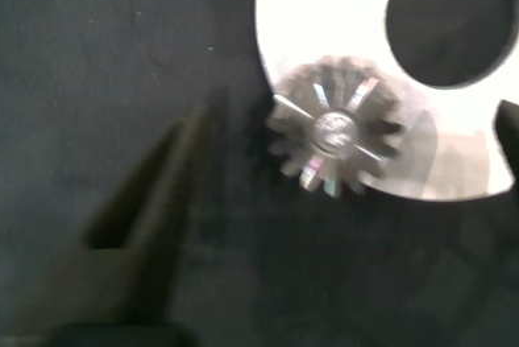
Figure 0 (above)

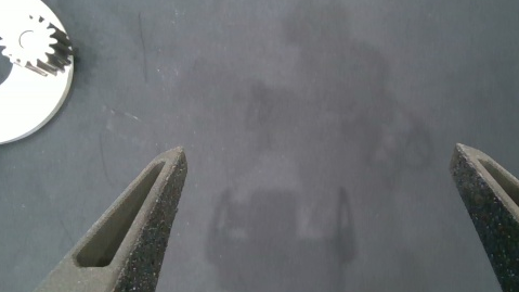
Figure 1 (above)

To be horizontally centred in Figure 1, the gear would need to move right.
